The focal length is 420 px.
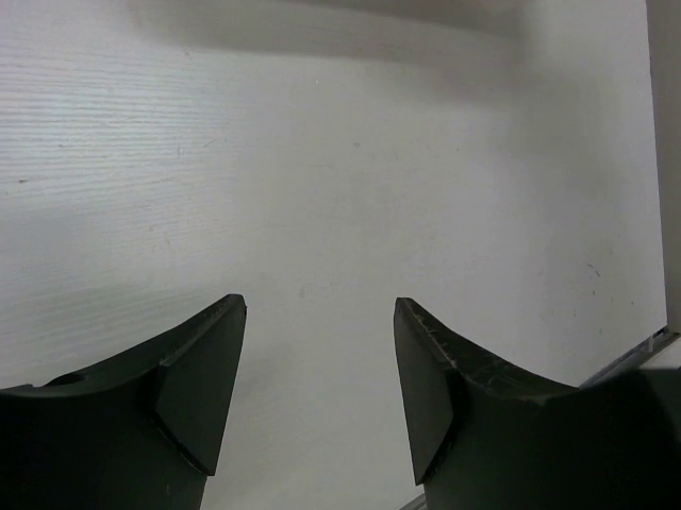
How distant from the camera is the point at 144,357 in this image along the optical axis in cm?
8.9

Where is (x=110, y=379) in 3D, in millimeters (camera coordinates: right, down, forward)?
(-40, 22, 74)

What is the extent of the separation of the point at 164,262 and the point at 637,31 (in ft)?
2.341

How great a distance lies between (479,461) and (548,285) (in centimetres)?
46.0

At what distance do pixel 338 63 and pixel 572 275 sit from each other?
0.380 m

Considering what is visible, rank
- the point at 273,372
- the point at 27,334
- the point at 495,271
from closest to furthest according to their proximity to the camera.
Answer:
the point at 27,334
the point at 273,372
the point at 495,271

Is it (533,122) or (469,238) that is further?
(533,122)

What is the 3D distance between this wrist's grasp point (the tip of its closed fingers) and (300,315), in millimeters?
146

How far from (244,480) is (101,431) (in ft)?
0.805

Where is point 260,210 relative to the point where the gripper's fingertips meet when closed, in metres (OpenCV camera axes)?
(-0.042, -0.048, 0.126)

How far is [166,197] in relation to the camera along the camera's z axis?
243 mm

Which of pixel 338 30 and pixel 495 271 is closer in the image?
pixel 338 30

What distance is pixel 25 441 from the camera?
50mm

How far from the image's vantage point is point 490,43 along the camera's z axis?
15.94 inches

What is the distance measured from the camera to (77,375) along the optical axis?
3.12 inches

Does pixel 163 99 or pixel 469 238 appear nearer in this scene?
pixel 163 99

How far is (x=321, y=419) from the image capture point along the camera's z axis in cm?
30.5

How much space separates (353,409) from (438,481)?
245 millimetres

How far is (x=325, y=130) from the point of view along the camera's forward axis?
302 mm

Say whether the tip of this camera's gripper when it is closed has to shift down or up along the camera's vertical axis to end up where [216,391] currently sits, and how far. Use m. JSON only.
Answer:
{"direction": "down", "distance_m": 0.020}

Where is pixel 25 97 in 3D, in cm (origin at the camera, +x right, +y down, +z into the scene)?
(-15.3, -8.0, 20.5)

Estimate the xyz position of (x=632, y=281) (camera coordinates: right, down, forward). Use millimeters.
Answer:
(430, 32, 592)

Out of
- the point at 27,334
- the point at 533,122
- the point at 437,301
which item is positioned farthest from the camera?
the point at 533,122

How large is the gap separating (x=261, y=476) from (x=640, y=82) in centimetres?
70.8

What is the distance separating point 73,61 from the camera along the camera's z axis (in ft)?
0.709

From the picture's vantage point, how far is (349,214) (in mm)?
315

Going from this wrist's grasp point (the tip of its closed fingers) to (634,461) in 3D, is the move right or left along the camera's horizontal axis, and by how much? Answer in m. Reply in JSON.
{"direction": "right", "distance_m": 0.031}
